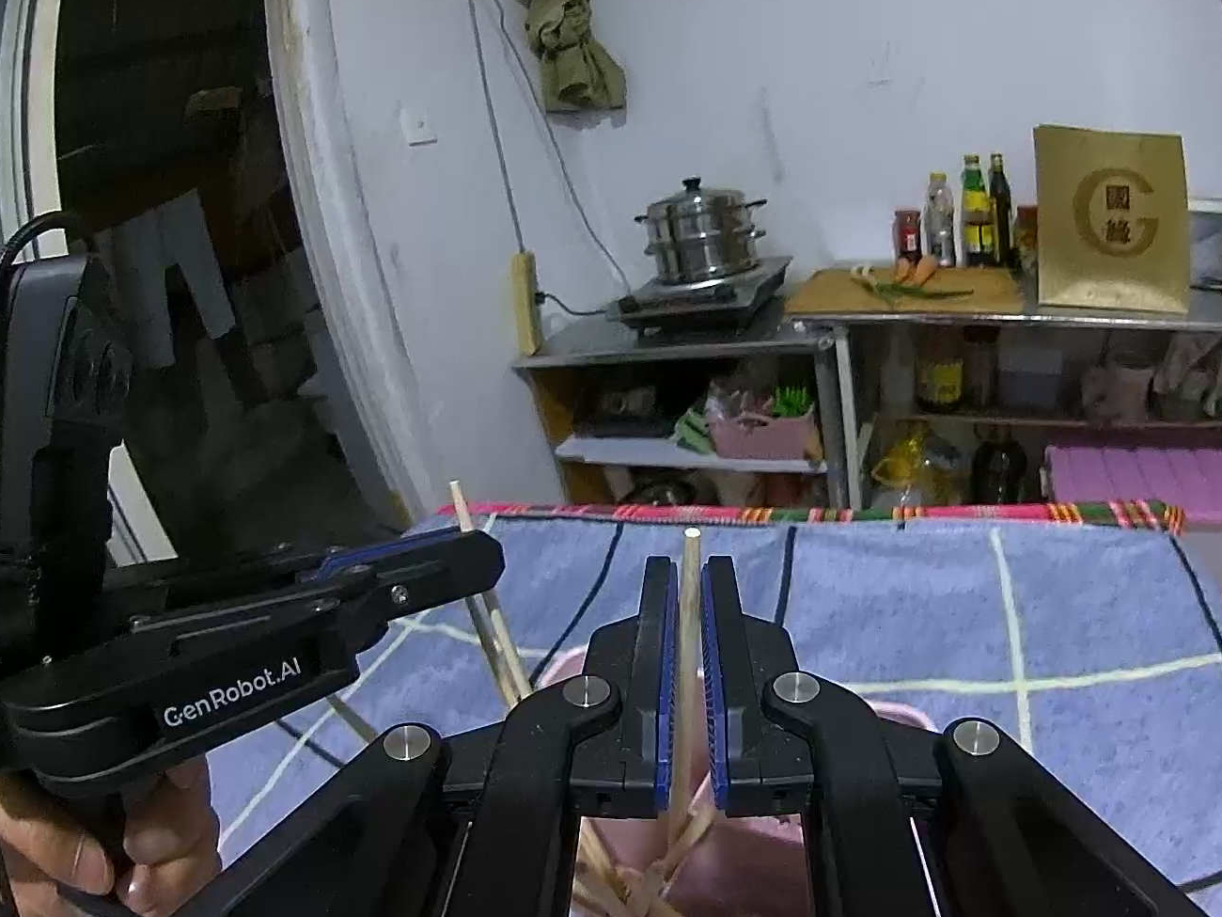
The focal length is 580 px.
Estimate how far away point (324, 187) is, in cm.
91.9
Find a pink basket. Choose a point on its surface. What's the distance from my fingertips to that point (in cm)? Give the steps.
Where the fingertips would meet: at (687, 590), depth ≈ 12.9 cm
Pink basket: at (751, 437), depth ≈ 118.5 cm
Forward = object depth - fingertip depth = 118.5 - 12.9 = 105.6 cm
Right of the fingertips ≈ 14.0 cm
Down from the fingertips ≈ -2.2 cm
Straight-line distance = √(forward² + right² + down²) = √(105.6² + 14.0² + (-2.2)²) = 106.5 cm
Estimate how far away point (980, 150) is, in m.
1.107
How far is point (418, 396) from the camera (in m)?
1.115
